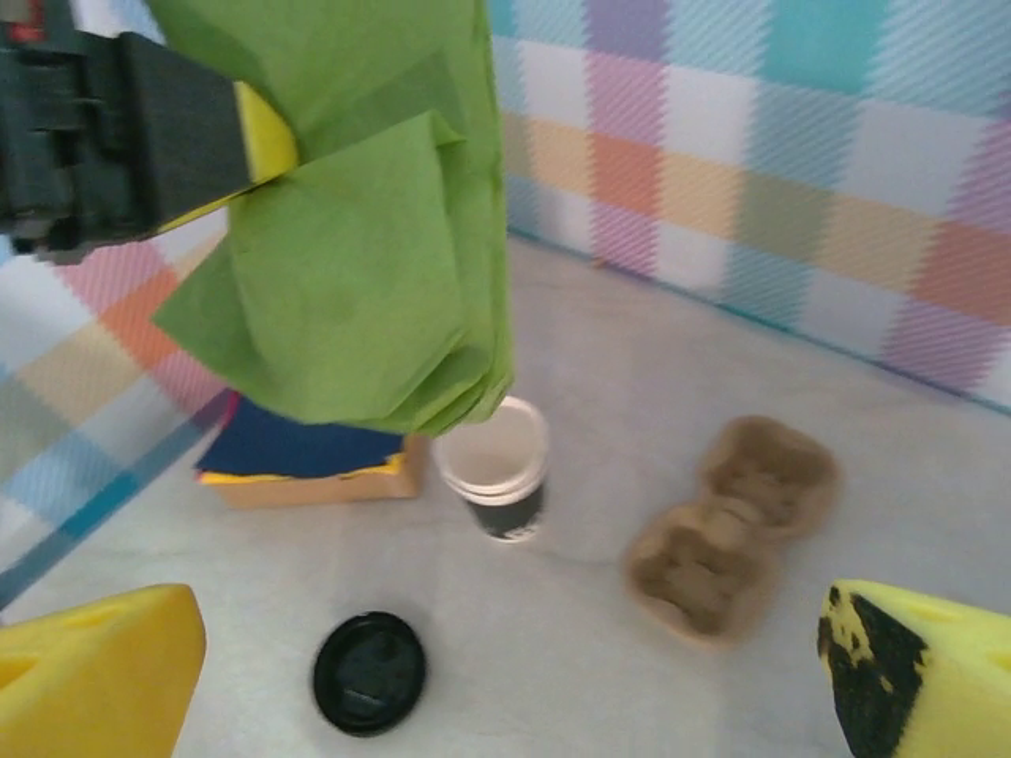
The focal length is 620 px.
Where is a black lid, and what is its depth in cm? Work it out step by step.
Pixel: (370, 664)
Edge pixels: (330, 635), (409, 713)
Span in pixels = √((409 - 330)² + (713 - 635)²) = 111 px
Physical span ≈ 8.8 cm
Distance = focal length · physical span / span in pixels = 620 · 8.8 / 111 = 49.2 cm
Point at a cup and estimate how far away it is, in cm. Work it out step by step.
Pixel: (493, 461)
Edge pixels: (463, 499), (547, 449)
Span in pixels = √((547 - 463)² + (499 - 449)²) = 98 px
Physical span ≈ 7.7 cm
Distance = focal length · physical span / span in pixels = 620 · 7.7 / 98 = 48.7 cm
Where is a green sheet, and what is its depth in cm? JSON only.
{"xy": [349, 303], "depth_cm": 22.2}
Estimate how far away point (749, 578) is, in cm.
48.2
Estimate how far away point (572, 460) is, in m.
0.61
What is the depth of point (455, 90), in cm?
22.5
